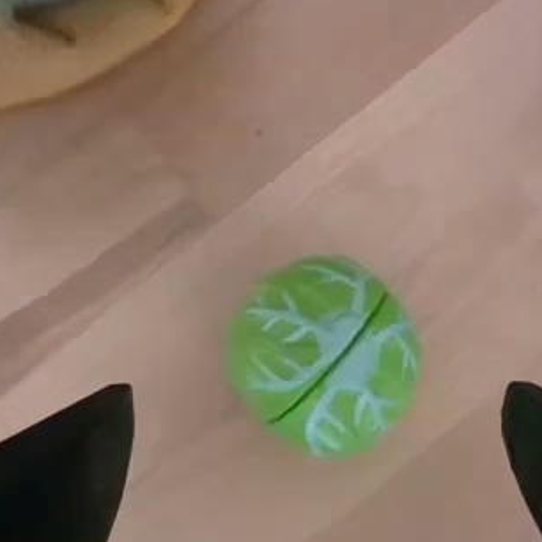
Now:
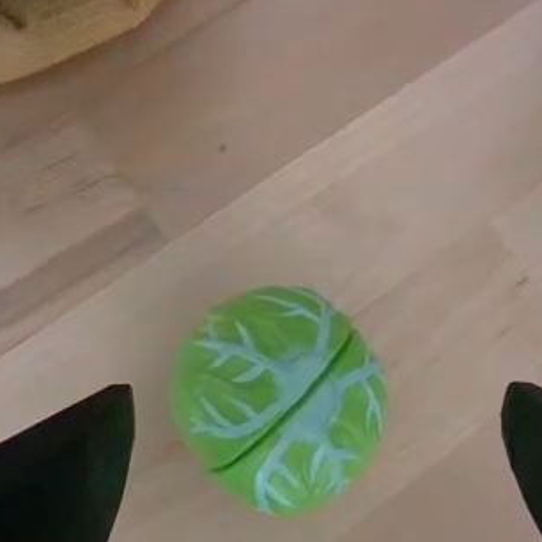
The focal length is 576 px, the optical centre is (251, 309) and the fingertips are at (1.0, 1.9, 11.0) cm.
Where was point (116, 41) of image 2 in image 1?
[153, 46]
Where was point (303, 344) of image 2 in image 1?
[341, 306]
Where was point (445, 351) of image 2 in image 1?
[478, 304]
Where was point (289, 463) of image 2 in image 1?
[335, 411]
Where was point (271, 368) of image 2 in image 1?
[314, 329]
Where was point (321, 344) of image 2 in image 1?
[357, 306]
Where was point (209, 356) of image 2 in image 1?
[260, 322]
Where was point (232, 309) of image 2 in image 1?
[278, 278]
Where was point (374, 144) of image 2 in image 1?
[399, 118]
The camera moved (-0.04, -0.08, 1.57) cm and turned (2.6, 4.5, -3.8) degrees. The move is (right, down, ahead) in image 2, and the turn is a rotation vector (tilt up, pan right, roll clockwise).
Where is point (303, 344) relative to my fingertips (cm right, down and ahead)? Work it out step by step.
In image 1: (341, 306)
Lens distortion: small
Without the rotation = (341, 306) rotated by (-2.6, -4.5, 3.8) degrees = (294, 336)
Parallax in x = 294 - 303 = -9 px, too small to triangulate
Depth ≈ 12.1 cm
Right of the camera = (x - centre x) * depth / focal length = (303 - 251) * 12.1 / 576 = 1.1 cm
Down from the camera = (y - centre y) * depth / focal length = (344 - 309) * 12.1 / 576 = 0.7 cm
From the fingertips = (right, down, depth) - fingertips = (1.1, 0.7, 12.1) - (1.0, 1.9, 11.0) = (0.1, -1.2, 1.1) cm
Would the fingertips close on that exact spot? maybe
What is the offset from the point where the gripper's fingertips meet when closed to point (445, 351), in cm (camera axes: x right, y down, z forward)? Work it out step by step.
In image 1: (478, 304)
Lens distortion: small
Without the rotation = (478, 304) rotated by (-2.6, -4.5, 3.8) degrees = (426, 343)
Parallax in x = 426 - 445 = -19 px
Pixels from centre = 426 - 251 = 175 px
Depth = (focal length * move right - pixels from centre * move ahead) / parallax = (576 * (-0.04) - 175 * 1.57) / (-19) = (-23.04 - 274.75) / (-19) = -297.79 / (-19) = 15.7 cm
Right of the camera = (x - centre x) * depth / focal length = (445 - 251) * 15.7 / 576 = 5.3 cm
Down from the camera = (y - centre y) * depth / focal length = (351 - 309) * 15.7 / 576 = 1.1 cm
From the fingertips = (right, down, depth) - fingertips = (5.3, 1.1, 15.7) - (1.0, 1.9, 11.0) = (4.3, -0.8, 4.7) cm
Would the fingertips close on that exact spot? no
